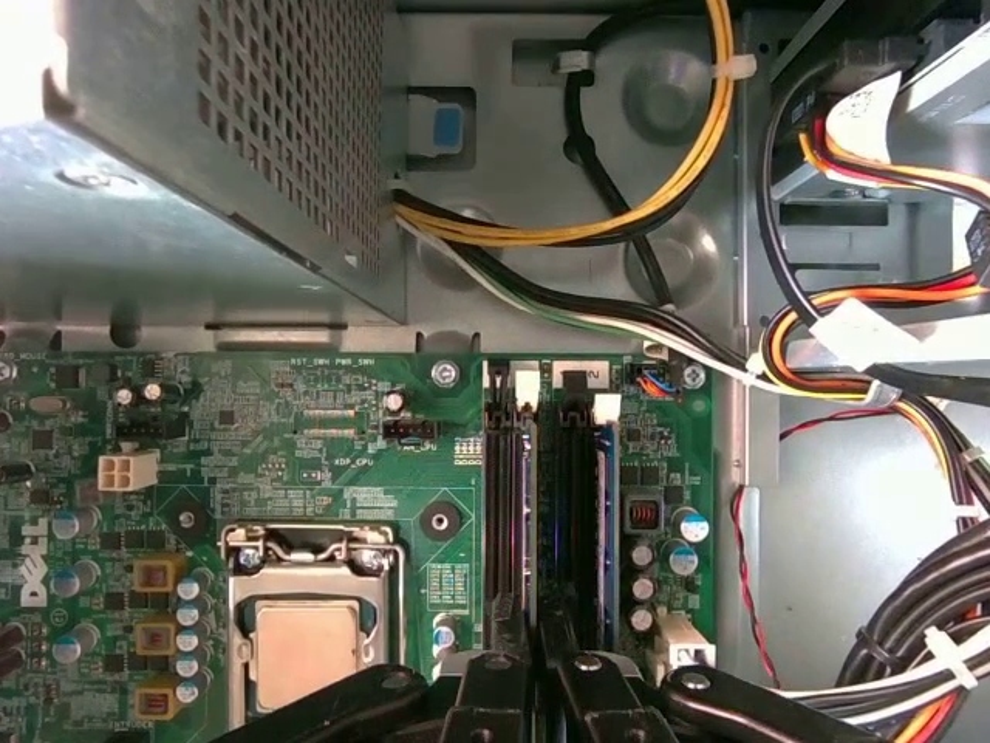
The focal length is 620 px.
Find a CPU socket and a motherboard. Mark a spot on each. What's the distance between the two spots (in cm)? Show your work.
CPU socket: at (310, 635), depth ≈ 17.4 cm
Motherboard: at (310, 418), depth ≈ 18.1 cm
Difference in the image plane ≈ 6.2 cm
Depth difference = 18.1 - 17.4 = 0.7 cm
Straight-line distance = √(difference in the image plane² + depth difference²) = √(6.2² + 0.7²) = 6.2 cm
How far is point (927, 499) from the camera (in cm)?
19.3
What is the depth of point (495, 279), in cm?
17.3
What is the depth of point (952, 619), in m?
0.128
